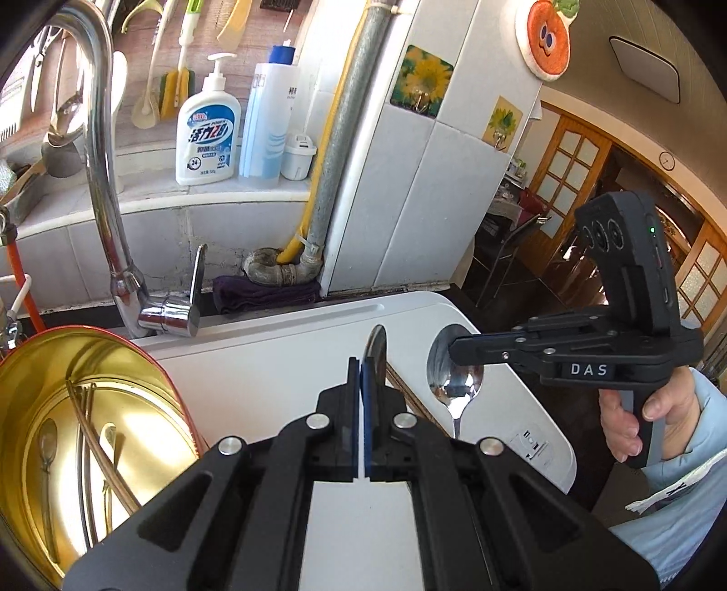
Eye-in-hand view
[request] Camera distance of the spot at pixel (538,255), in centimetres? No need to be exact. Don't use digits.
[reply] Two hundred eighty-five centimetres.
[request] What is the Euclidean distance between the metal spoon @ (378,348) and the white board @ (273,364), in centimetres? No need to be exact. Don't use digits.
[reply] Nineteen centimetres.
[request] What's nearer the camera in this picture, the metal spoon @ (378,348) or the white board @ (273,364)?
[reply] The metal spoon.
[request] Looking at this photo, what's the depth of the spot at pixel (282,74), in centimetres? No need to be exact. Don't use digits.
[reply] Twenty-six centimetres.
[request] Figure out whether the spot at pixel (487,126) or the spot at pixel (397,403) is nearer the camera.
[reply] The spot at pixel (397,403).
